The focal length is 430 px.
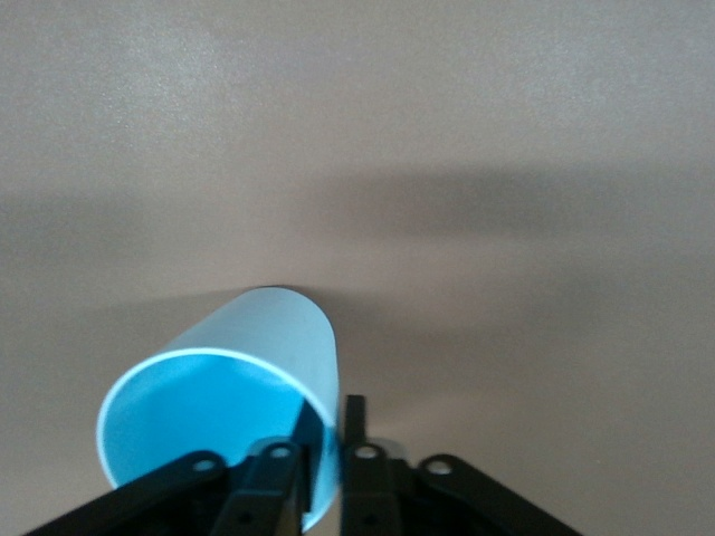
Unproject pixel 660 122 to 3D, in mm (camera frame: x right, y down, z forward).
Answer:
(136, -69, 195)

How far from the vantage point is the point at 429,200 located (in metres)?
0.199

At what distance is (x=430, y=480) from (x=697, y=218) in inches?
7.76

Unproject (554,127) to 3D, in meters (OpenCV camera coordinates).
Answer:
(0.087, -0.065, 0.193)

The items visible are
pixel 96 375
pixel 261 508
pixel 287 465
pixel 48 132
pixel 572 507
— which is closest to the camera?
pixel 261 508

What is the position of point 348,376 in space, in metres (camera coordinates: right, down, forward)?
(-0.007, 0.053, 0.223)

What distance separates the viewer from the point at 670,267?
21.7 centimetres

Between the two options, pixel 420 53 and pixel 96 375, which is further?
pixel 96 375

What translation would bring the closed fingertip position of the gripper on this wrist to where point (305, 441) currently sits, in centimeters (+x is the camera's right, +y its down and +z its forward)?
(-0.6, -1.2, -3.5)

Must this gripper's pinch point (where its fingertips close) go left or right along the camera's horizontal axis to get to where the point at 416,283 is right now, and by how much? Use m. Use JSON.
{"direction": "right", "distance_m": 0.037}

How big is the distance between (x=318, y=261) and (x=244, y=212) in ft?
0.133

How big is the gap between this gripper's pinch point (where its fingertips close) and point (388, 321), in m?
0.068

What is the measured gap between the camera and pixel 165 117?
18.1cm

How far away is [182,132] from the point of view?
0.183 metres

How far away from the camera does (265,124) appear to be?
184mm

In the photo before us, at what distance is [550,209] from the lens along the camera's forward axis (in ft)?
0.669

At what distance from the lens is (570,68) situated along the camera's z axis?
0.186 meters

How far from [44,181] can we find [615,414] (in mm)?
309

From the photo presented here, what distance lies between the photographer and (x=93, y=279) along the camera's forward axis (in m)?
0.199

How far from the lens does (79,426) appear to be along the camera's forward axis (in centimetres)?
22.1

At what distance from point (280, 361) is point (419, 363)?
0.111m

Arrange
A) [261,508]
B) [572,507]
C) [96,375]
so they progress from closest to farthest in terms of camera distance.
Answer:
[261,508], [96,375], [572,507]

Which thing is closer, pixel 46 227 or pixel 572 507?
pixel 46 227

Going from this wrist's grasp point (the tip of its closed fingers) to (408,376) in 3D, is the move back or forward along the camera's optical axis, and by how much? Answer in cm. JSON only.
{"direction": "forward", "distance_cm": 6.1}

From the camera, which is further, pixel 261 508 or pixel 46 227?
pixel 46 227

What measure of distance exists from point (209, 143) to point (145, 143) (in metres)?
0.027

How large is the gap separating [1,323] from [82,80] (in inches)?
4.70
